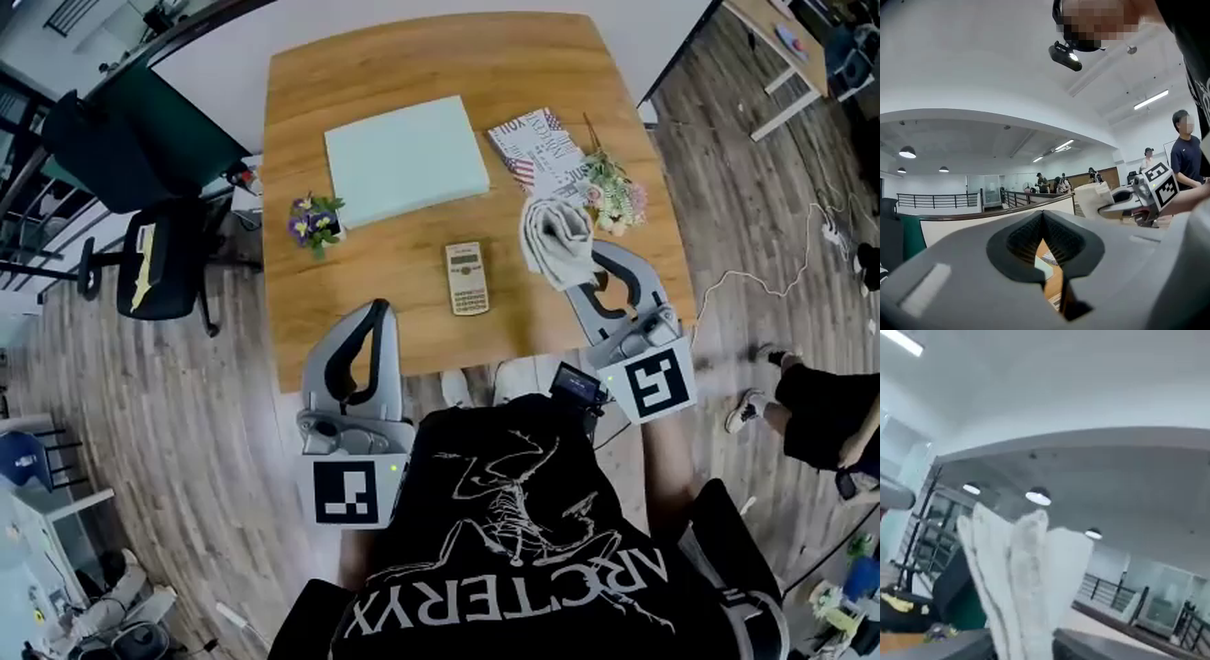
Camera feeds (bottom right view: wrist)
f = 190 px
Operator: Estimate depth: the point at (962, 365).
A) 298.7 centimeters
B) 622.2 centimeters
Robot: A
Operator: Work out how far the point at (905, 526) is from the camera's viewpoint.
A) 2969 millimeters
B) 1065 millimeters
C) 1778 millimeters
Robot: A
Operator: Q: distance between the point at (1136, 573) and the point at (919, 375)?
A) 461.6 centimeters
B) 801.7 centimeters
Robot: B
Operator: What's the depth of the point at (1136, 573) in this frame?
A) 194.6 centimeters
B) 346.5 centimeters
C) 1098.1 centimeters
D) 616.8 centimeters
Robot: D
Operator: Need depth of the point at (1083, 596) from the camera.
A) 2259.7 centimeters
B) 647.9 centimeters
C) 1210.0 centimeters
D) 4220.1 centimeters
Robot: B
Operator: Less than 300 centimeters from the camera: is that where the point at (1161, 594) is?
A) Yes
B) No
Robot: B
